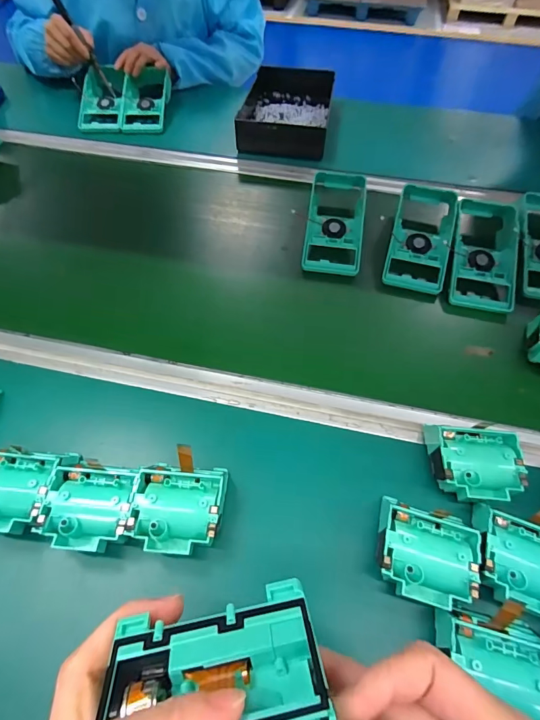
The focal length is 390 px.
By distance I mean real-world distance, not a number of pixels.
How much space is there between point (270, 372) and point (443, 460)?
1.962 ft

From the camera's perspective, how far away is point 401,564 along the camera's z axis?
31.1 cm

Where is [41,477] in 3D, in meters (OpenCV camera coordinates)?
(-0.201, 0.103, 0.346)

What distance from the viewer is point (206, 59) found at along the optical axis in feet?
2.882

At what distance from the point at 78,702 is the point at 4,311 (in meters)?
0.604

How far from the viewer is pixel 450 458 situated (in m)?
0.354

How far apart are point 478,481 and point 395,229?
366mm

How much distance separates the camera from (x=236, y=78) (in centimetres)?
93.3

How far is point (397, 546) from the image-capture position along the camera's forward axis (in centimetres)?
31.6

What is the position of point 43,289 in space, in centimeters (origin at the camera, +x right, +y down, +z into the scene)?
(-36.9, -11.5, 64.0)

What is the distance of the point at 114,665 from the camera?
0.138m

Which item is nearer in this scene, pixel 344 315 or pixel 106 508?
pixel 106 508

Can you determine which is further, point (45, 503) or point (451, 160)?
point (451, 160)

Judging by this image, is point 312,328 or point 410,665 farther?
point 312,328

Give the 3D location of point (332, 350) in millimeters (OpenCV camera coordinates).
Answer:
(145, -21, 913)

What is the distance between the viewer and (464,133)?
0.841 m

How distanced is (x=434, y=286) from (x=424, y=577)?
0.359 meters

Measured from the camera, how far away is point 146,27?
0.857 m

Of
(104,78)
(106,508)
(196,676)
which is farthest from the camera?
(104,78)

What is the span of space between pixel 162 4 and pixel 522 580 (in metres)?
1.154

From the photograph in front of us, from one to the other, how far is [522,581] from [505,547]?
0.025 meters

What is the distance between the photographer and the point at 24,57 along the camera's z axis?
2.787 ft

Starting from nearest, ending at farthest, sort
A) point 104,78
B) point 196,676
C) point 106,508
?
point 196,676 → point 106,508 → point 104,78
